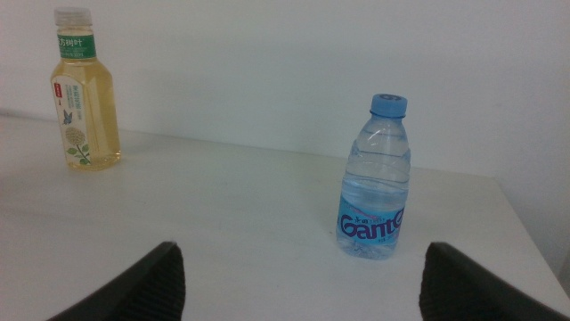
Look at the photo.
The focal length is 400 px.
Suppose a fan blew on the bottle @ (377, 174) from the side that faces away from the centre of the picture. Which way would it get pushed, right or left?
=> left
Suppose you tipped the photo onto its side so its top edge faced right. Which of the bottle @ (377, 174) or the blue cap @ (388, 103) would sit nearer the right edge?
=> the blue cap
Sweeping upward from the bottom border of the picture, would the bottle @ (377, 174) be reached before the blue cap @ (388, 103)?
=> yes
